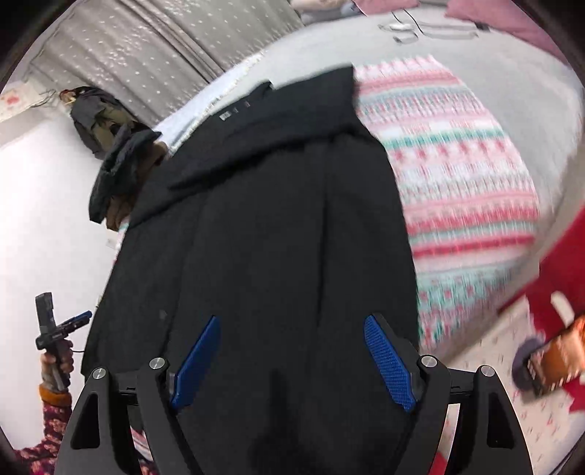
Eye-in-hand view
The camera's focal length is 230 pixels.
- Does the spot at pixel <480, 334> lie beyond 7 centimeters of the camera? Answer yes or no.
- yes
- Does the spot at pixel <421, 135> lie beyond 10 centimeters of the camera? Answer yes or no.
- yes
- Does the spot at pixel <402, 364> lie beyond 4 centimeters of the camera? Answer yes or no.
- yes
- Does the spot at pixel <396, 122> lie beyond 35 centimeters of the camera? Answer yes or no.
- no
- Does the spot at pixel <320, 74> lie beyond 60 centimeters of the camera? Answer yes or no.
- no
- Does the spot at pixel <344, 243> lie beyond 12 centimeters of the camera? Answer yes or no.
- yes
